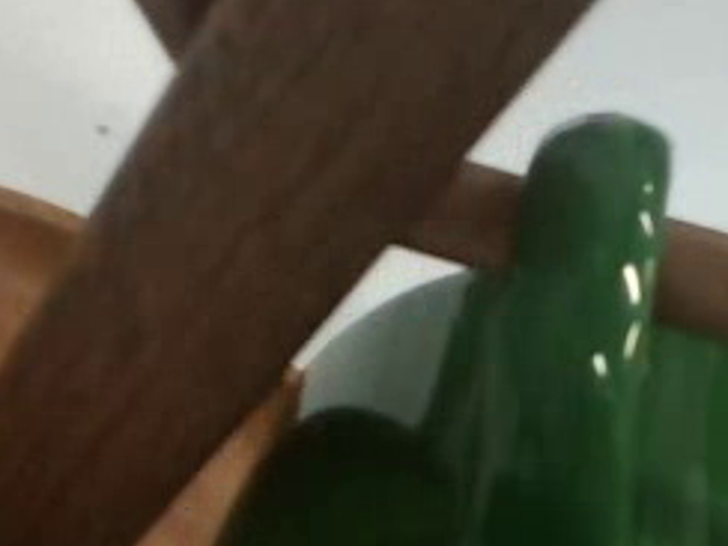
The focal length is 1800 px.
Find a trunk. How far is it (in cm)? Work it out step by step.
Position in the image: (302, 180)
Endpoints: (159, 102), (365, 271)
Size in the image = sqrt((365 - 159)**2 + (271 - 102)**2) = 266 px
Actual size ~ 2.2 cm
Depth = focal length * actual size / size in the image = 1800 * 2.2 / 266 = 14.9 cm
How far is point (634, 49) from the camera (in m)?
0.417
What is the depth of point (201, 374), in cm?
17.6
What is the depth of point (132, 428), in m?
0.186
